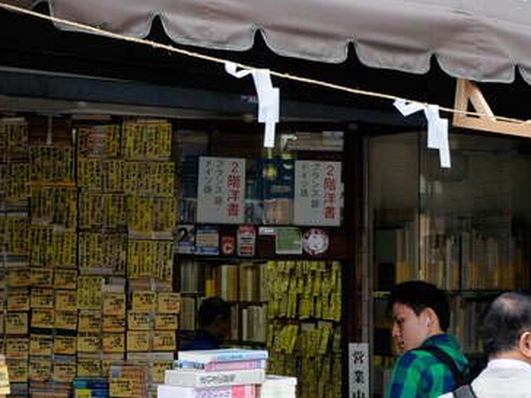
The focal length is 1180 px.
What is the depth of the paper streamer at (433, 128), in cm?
528.1
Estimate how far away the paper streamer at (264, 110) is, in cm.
470.7
